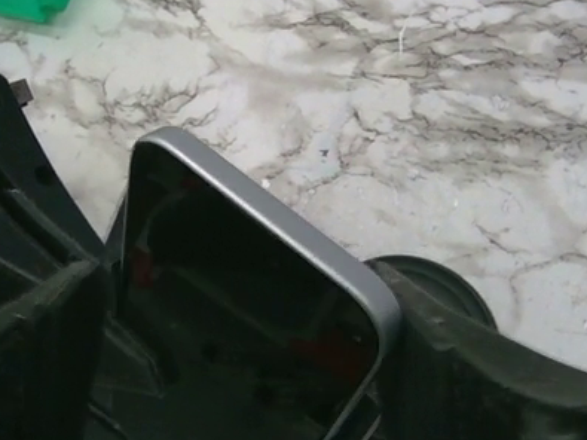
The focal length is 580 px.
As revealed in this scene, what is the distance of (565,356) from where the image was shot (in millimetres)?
322

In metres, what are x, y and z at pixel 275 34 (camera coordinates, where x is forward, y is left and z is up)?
(0.438, 0.014, 0.140)

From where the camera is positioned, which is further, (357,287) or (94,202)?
(94,202)

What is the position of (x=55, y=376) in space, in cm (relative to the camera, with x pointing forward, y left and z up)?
(11.5, 4.8, -3.2)

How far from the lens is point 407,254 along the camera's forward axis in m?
0.363

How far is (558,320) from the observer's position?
0.328 metres

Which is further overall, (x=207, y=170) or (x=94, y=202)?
(x=94, y=202)

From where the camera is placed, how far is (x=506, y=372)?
0.263ft

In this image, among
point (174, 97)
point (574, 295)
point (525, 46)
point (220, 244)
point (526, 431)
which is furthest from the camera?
point (174, 97)

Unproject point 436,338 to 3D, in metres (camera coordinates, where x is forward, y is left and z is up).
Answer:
(0.097, -0.023, -0.019)

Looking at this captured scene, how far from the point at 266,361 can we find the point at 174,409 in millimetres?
50

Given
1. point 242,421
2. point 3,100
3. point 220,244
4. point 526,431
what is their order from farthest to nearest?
point 3,100 > point 242,421 > point 220,244 > point 526,431

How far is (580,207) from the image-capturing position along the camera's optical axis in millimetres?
338

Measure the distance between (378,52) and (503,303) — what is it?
0.611 ft

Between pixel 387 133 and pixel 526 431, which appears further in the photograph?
pixel 387 133

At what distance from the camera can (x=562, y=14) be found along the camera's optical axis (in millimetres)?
369

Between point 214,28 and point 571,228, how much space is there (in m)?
0.296

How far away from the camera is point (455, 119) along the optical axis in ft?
1.232

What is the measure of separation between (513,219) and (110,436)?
30.2cm

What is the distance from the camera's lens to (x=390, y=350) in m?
0.121

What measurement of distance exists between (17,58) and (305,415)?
0.515 metres

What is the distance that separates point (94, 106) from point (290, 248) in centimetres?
41.3

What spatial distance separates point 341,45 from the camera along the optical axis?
0.417m
